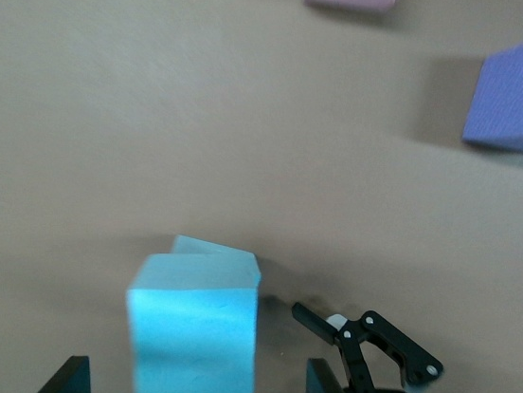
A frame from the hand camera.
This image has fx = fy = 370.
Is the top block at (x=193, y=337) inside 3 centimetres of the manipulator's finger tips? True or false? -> True
